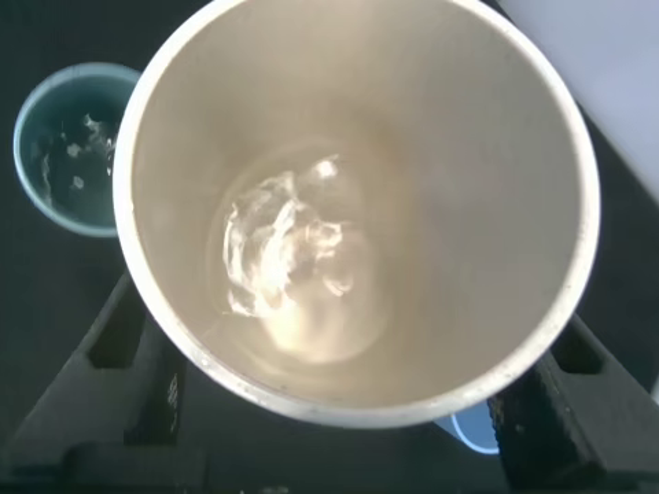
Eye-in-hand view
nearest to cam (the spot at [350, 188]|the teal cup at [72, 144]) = spot at [350, 188]
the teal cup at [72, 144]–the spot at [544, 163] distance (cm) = 23.7
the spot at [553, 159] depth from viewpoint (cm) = 8.5
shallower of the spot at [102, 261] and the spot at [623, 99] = spot at [102, 261]
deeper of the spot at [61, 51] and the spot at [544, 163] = spot at [61, 51]
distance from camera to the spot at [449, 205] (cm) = 11.4
